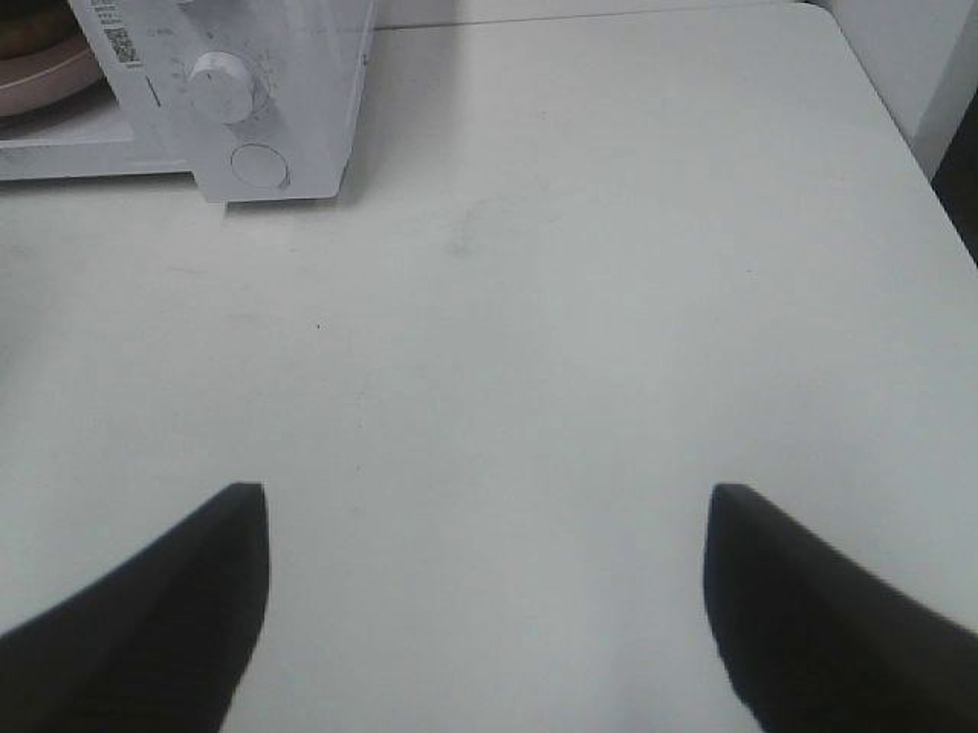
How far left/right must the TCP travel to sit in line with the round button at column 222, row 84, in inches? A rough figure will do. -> left: 6 inches
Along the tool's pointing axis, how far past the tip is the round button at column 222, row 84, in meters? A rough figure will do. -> approximately 0.36 meters
